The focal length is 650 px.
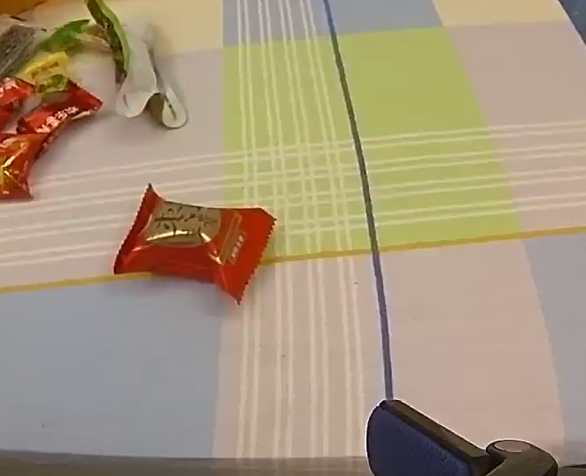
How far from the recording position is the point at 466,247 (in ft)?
1.039

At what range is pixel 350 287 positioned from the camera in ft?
1.004

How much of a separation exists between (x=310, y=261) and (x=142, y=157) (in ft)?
0.387

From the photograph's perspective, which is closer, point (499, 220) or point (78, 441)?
point (78, 441)

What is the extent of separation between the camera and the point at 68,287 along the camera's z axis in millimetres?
311

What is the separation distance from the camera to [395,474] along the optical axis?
119 millimetres

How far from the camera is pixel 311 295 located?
304mm

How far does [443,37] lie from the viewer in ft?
1.369

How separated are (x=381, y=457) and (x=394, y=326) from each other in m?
0.171

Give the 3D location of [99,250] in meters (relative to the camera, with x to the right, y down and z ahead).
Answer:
(-0.097, 0.006, 0.324)

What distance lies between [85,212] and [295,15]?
0.205 metres

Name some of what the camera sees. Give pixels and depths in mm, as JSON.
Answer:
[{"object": "single red snack packet", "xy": [191, 239], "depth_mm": 289}]

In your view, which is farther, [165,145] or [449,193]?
[165,145]

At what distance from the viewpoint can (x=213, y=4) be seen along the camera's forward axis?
1.484ft

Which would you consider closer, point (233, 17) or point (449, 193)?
point (449, 193)

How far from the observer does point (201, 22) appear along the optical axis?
440 mm

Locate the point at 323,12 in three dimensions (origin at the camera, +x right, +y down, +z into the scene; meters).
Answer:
(0.025, -0.154, 0.439)

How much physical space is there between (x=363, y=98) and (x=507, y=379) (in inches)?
7.30
